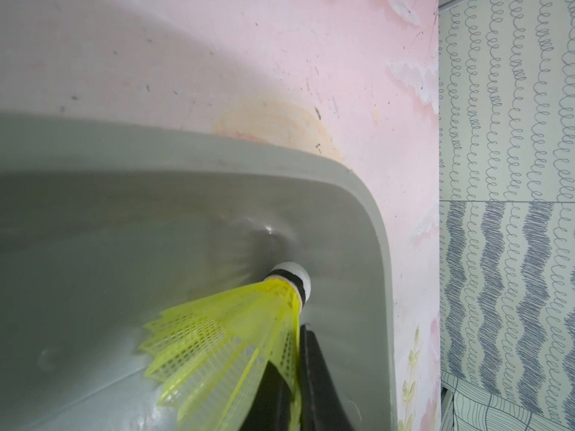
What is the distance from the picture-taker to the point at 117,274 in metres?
0.09

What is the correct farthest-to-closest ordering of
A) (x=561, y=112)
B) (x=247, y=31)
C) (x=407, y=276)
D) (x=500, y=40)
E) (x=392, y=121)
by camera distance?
(x=500, y=40) > (x=561, y=112) > (x=407, y=276) > (x=392, y=121) > (x=247, y=31)

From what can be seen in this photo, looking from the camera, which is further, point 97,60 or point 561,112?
point 561,112

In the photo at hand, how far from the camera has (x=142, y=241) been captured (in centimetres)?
9.6

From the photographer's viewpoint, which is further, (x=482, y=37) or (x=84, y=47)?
(x=482, y=37)

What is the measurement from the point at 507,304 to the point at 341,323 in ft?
1.50

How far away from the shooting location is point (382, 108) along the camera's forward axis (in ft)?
0.80

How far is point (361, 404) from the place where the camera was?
14.6 cm

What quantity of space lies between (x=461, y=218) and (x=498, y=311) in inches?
6.60

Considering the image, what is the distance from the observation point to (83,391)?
8.9 cm

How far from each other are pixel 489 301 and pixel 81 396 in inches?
22.49

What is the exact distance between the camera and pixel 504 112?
1.233 ft

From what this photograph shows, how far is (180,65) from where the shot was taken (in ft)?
0.35

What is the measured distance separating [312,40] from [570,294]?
51.1 cm

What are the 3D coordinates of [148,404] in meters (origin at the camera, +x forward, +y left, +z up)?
(0.104, 0.057, -0.073)

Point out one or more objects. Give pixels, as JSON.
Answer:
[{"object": "shuttlecock", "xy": [239, 321]}]

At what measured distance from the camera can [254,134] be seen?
136 millimetres

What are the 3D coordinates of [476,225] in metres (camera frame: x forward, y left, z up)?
(0.430, -0.344, -0.017)
